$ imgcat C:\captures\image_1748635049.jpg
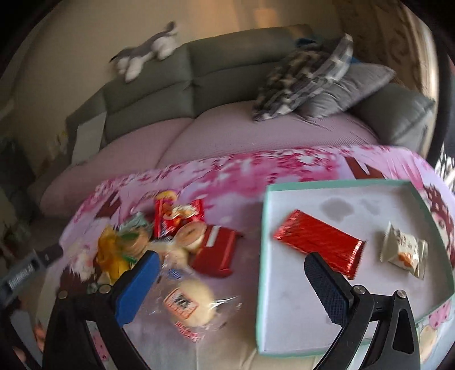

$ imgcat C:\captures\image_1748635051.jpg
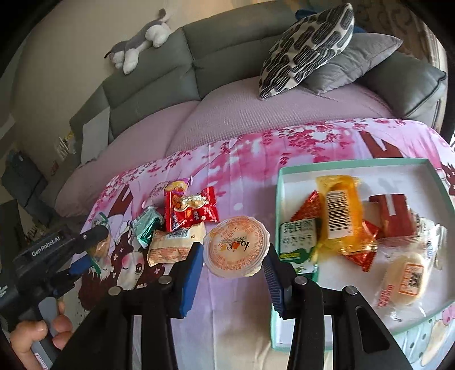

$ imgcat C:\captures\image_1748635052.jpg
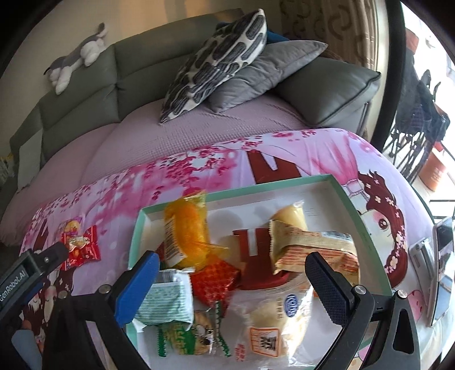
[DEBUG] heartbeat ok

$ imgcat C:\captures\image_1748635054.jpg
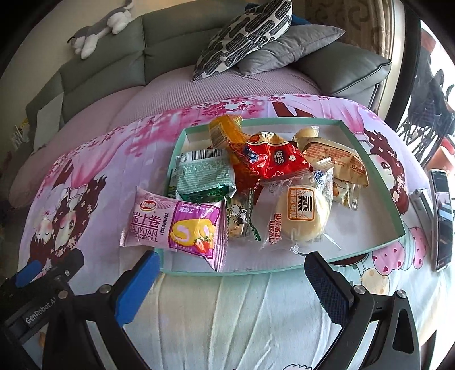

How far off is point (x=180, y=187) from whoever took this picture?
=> 168mm
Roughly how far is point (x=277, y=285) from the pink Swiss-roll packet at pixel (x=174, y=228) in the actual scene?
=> 111mm
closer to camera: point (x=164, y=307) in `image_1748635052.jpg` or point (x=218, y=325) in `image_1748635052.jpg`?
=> point (x=164, y=307) in `image_1748635052.jpg`
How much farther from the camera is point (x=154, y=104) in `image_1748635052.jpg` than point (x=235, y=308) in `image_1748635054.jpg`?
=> 505mm
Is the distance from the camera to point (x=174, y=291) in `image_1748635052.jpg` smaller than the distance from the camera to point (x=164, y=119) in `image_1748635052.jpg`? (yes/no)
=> yes
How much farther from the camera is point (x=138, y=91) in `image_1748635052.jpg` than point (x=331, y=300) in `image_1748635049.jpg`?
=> 598mm
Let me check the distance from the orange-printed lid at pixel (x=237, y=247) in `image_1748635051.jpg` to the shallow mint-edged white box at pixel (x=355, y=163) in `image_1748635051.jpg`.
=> 214mm
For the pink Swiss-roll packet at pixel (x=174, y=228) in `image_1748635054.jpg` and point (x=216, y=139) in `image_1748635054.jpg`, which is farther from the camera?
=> point (x=216, y=139) in `image_1748635054.jpg`
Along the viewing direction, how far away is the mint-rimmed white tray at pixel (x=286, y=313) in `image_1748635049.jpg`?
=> 153mm
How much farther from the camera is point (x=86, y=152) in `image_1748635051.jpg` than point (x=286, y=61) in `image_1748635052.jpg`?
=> 607mm
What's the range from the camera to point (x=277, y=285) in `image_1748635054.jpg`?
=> 153mm
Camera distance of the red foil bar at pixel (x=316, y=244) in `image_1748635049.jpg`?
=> 192mm
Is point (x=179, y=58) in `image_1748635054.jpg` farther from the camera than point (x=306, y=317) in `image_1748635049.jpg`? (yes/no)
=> yes
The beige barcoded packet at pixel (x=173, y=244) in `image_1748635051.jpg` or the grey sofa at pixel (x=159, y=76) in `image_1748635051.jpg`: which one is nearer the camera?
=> the beige barcoded packet
